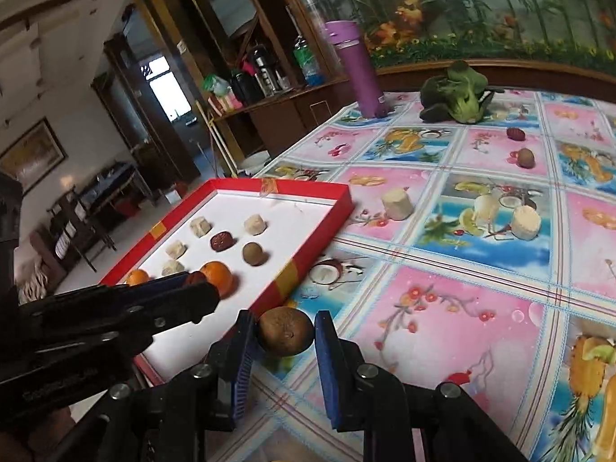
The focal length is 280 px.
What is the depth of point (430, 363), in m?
0.138
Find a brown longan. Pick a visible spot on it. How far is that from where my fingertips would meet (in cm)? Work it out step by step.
Where the fingertips would meet: at (286, 322), depth ≈ 12.9 cm
Brown longan: at (285, 331), depth ≈ 11.7 cm
Forward = object depth − fingertip depth = 11.7 − 12.9 = -1.2 cm
Right of the fingertips ≈ 0.0 cm
Down from the fingertips ≈ 0.1 cm
Straight-line distance = √(forward² + right² + down²) = √((-1.2)² + 0.0² + 0.1²) = 1.2 cm
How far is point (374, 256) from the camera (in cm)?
22.5
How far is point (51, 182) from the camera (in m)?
3.341
